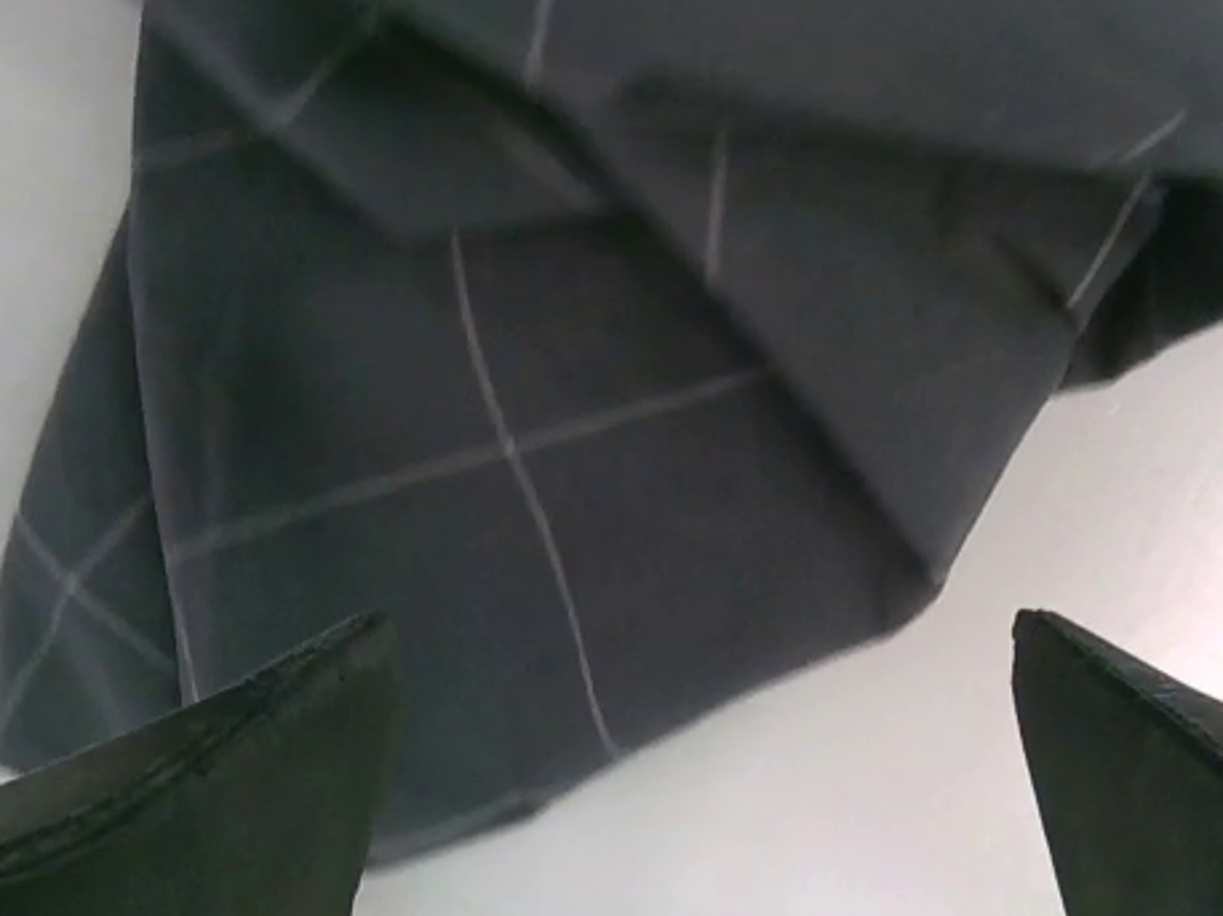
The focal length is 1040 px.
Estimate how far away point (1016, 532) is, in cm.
24.3
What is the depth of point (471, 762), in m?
0.257
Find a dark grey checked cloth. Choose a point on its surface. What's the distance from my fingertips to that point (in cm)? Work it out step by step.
Where the fingertips would meet: pixel (702, 642), depth ≈ 14.9 cm
Dark grey checked cloth: pixel (618, 249), depth ≈ 23.0 cm
Ahead = object depth - fingertip depth = 23.0 - 14.9 = 8.1 cm
Right of the fingertips ≈ -2.0 cm
Down from the fingertips ≈ -7.7 cm
Straight-line distance = sqrt(ahead^2 + right^2 + down^2) = sqrt(8.1^2 + (-2.0)^2 + (-7.7)^2) = 11.4 cm
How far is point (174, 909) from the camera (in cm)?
8.8
